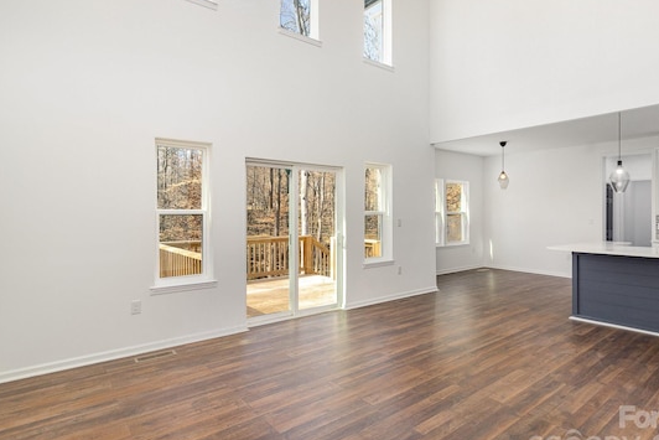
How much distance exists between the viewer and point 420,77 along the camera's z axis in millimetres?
6252

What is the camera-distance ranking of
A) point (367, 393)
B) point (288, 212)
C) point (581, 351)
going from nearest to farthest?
point (367, 393), point (581, 351), point (288, 212)

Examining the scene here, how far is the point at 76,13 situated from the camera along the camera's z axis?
11.5 feet

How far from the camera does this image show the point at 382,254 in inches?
234

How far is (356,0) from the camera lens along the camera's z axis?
17.7 feet

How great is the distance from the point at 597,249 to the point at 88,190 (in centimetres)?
545

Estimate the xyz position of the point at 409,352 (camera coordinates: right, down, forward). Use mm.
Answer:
(765, 1258, 3679)

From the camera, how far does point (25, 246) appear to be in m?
3.34

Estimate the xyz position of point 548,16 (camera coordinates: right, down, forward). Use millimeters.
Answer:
(2895, -2687, 4947)

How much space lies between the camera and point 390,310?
528cm

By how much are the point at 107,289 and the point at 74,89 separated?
1.79m

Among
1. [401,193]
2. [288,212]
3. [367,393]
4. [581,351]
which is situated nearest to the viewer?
[367,393]

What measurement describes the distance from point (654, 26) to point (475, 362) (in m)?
4.12

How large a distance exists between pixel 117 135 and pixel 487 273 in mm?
7192

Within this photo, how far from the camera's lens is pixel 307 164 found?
4.99 meters

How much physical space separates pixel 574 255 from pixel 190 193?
4.66m

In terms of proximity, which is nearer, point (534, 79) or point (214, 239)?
point (214, 239)

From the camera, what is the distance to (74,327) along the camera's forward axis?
3541 mm

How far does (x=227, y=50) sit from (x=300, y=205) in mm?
1979

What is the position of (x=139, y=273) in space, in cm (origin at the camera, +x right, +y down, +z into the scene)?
(-180, 51, 383)

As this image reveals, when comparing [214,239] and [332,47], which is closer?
[214,239]

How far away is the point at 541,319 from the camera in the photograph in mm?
4689

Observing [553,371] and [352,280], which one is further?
[352,280]
